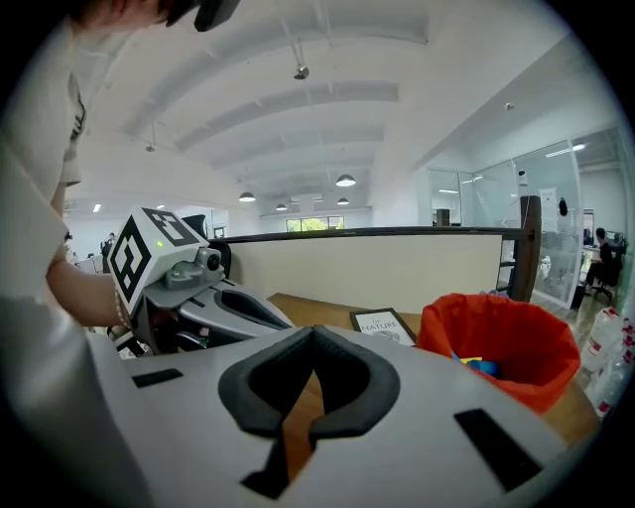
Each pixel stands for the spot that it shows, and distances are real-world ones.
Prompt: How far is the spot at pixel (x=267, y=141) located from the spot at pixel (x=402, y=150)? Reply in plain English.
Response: Around 11.0ft.

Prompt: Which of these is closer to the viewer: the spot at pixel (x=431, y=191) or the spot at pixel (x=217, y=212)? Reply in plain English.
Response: The nearer one is the spot at pixel (x=431, y=191).

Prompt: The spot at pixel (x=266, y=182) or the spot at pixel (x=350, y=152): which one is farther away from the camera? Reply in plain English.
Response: The spot at pixel (x=266, y=182) is deeper.

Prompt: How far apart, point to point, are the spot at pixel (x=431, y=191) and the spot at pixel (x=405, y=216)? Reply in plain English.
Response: Looks like 2.8ft.

